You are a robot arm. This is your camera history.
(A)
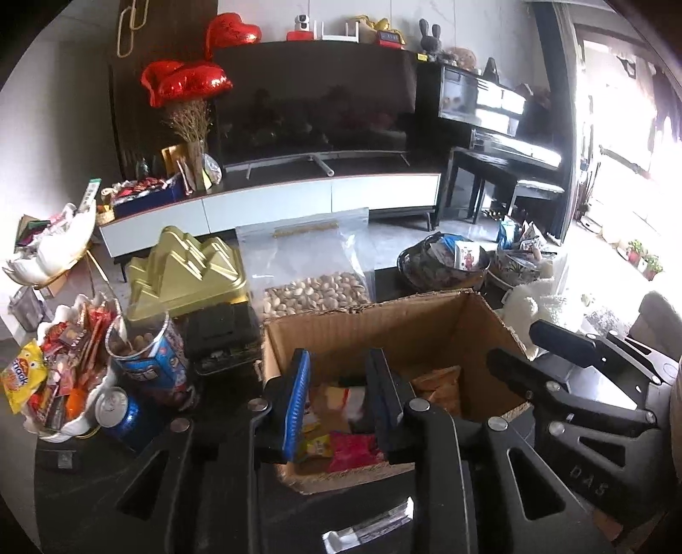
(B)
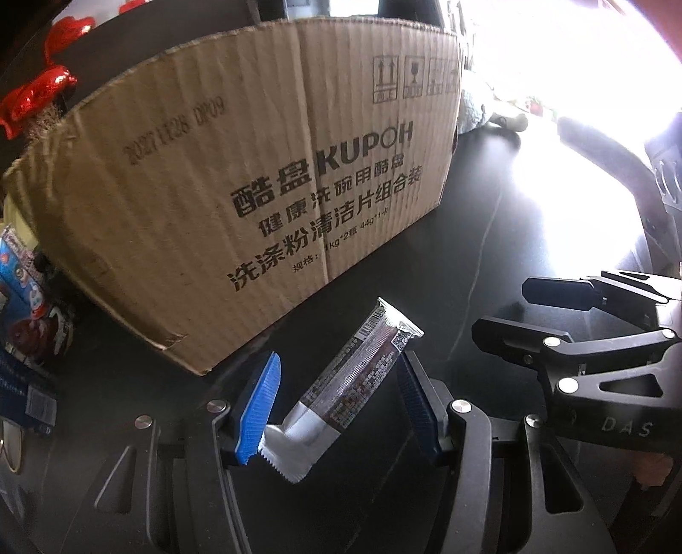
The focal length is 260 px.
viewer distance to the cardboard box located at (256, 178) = 8.5 cm
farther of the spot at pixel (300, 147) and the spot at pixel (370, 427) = The spot at pixel (370, 427)
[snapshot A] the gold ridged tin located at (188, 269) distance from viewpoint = 32.7 cm
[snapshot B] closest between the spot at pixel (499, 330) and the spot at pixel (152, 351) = The spot at pixel (499, 330)
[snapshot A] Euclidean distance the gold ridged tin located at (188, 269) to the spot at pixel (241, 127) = 123.1 cm
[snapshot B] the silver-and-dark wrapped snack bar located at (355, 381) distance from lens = 12.1 cm
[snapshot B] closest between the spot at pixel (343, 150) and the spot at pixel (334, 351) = The spot at pixel (343, 150)
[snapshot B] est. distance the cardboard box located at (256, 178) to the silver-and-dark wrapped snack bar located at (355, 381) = 9.9 cm
